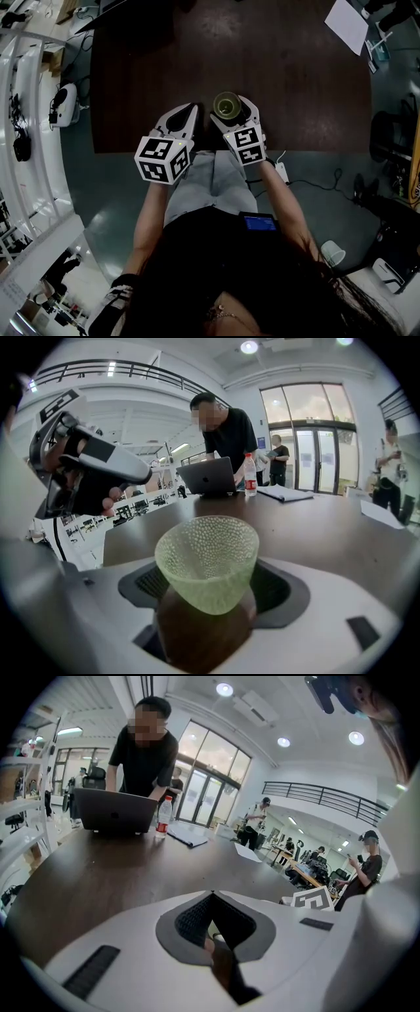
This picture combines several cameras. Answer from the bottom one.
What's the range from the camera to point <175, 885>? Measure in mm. About 272 millimetres.
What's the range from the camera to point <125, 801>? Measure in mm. About 256 millimetres.
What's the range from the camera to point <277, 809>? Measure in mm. About 4073 millimetres.
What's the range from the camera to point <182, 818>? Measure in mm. About 3983 millimetres.
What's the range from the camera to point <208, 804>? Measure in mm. About 4096 millimetres.
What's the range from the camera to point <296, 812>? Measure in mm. About 3150 millimetres.
